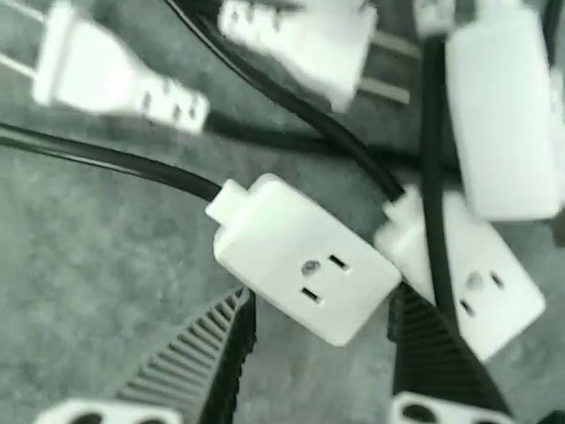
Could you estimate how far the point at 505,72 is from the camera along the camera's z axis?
0.326 ft

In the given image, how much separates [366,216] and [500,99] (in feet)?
0.184

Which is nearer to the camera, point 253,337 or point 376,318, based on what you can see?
point 253,337

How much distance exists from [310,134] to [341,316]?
5.6 centimetres

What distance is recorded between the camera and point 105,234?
0.120 m

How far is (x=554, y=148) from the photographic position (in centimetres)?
10.0

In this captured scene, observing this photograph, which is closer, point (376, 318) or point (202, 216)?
point (202, 216)

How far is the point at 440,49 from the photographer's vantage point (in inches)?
4.38

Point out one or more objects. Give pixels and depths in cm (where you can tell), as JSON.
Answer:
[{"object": "cables", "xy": [105, 157]}, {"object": "white outlet socket", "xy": [305, 261], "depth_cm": 11.1}]

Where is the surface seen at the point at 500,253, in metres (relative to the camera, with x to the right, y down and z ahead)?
(0.066, 0.012, 0.120)

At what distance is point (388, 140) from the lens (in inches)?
5.26

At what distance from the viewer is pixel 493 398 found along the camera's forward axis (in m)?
0.076

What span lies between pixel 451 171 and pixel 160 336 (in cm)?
11.1

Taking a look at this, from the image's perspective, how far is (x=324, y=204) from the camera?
13.6cm

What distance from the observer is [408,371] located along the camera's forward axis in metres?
0.084

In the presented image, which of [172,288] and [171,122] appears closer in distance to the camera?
[171,122]

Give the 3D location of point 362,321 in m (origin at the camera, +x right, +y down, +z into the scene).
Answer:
(0.024, 0.033, 0.119)
